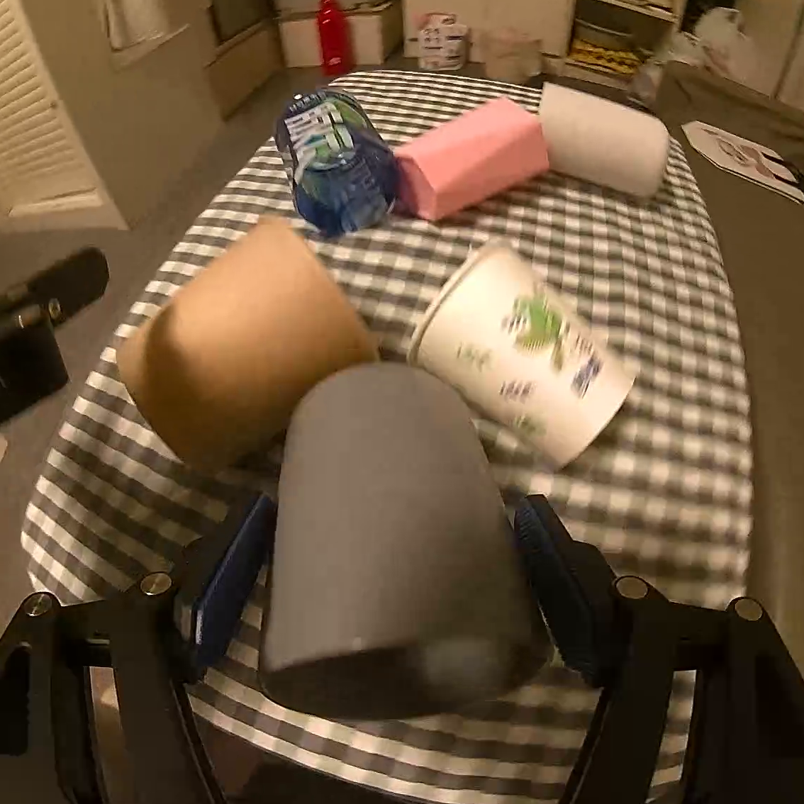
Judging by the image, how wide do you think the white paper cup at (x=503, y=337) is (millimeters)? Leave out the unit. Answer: 55
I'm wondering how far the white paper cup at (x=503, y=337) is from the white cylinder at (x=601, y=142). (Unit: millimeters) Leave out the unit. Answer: 208
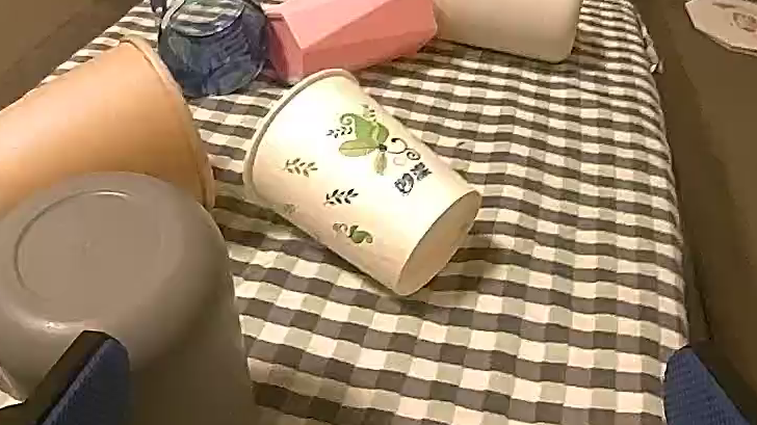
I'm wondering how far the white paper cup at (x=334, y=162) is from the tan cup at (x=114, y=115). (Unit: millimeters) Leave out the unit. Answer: 89
